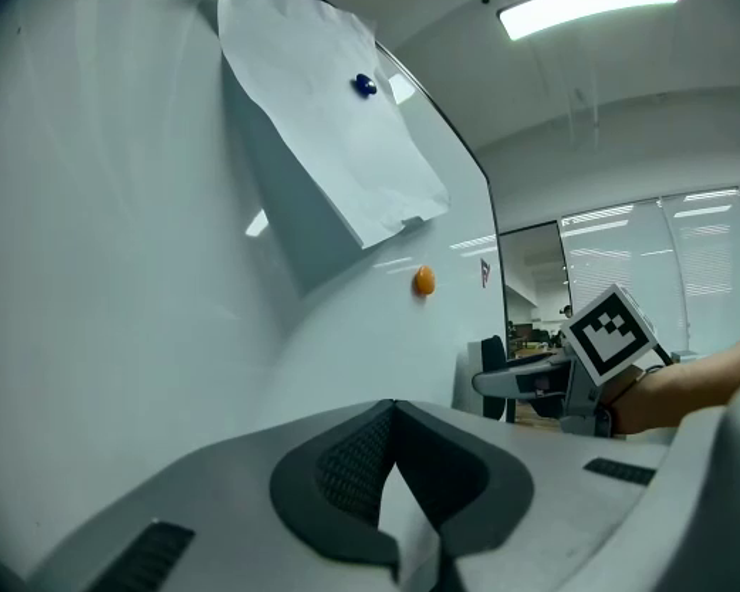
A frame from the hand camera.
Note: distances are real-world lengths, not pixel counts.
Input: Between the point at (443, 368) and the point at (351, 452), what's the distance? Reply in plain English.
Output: Best guess: 186 millimeters.
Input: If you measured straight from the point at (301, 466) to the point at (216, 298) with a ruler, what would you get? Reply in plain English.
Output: roughly 85 millimeters
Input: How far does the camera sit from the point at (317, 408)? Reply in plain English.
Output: 125 millimeters.
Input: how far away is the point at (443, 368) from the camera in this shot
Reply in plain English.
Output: Approximately 231 millimeters.
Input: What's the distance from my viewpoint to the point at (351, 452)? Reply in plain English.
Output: Somewhere near 72 millimeters.
